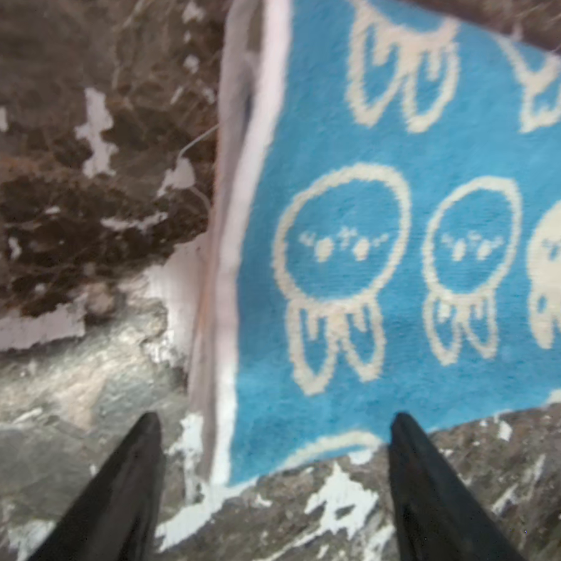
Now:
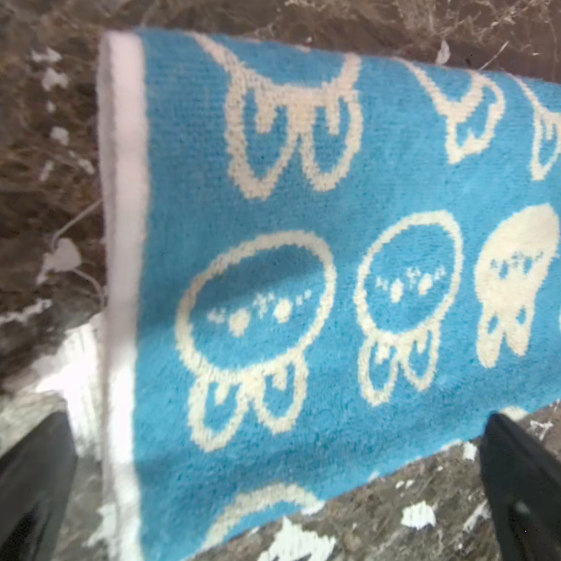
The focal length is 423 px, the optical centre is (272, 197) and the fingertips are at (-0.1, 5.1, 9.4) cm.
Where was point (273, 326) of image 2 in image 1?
[352, 262]
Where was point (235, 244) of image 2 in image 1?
[338, 167]
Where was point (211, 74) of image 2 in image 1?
[343, 4]
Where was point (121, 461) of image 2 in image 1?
[216, 367]
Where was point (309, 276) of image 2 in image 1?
[388, 219]
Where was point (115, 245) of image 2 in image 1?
[247, 143]
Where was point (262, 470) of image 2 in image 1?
[347, 416]
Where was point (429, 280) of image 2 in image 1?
[488, 247]
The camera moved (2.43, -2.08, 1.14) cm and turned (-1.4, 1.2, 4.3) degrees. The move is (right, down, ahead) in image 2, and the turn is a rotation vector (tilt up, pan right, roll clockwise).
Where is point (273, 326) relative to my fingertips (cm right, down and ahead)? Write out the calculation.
Match in image 1: (352, 262)
Lens distortion: small
Without the rotation = (352, 262) rotated by (1.4, -1.2, -4.3) degrees = (347, 245)
Disparity in y = 245 - 326 = -81 px
Pixels from centre = 245 - 197 = 48 px
Depth = (focal length × move down - pixels from centre × move ahead) / disparity = (423 × (-2.08) - 48 × 1.14) / (-81) = (-879.84 - 54.72) / (-81) = -934.56 / (-81) = 11.5 cm
Right of the camera ≈ 0.0 cm
Down from the camera ≈ 3.3 cm
From the fingertips = (right, down, depth) - fingertips = (0.0, 3.3, 11.5) - (-0.1, 5.1, 9.4) = (0.1, -1.8, 2.1) cm
Would closing now pinch that exact spot? no
